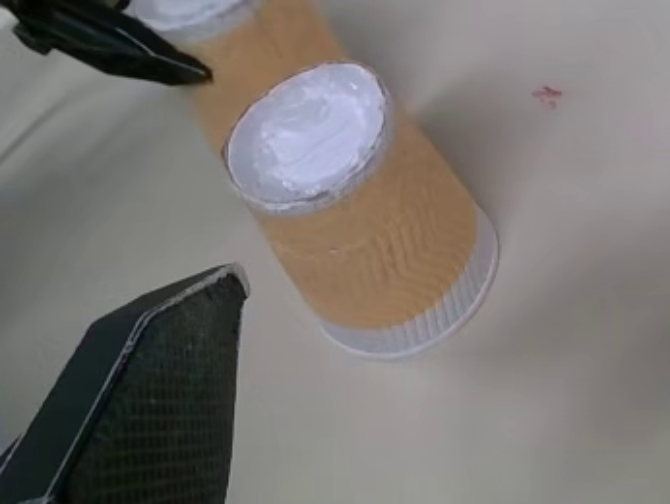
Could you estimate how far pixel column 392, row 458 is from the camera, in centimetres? It's roughly 25.0 cm from the lens.
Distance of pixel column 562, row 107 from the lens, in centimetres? Maybe 29.8 cm.
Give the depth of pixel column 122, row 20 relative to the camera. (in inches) Close to 10.6 in.
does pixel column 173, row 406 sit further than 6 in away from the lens No
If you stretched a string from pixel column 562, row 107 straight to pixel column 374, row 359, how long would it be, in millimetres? Estimated: 126 mm.
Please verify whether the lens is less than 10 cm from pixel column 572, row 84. No
